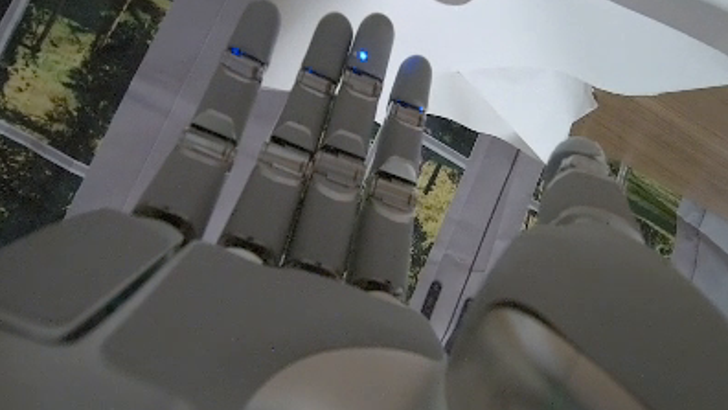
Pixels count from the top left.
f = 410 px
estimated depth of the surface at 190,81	0.444 m.
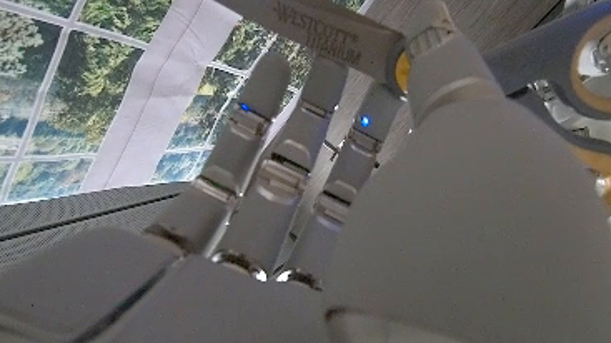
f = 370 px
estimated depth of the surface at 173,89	0.714 m.
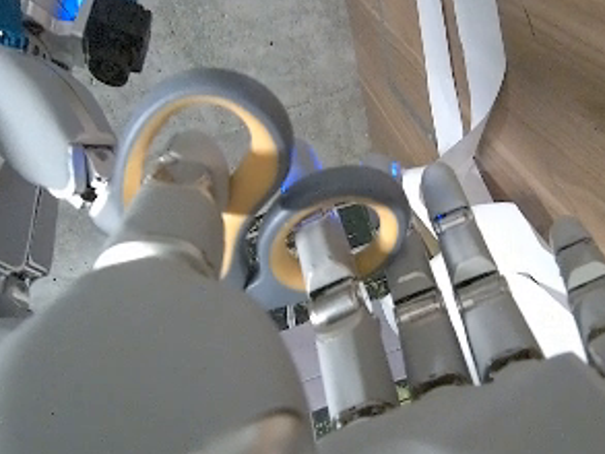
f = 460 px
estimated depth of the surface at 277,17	0.860 m.
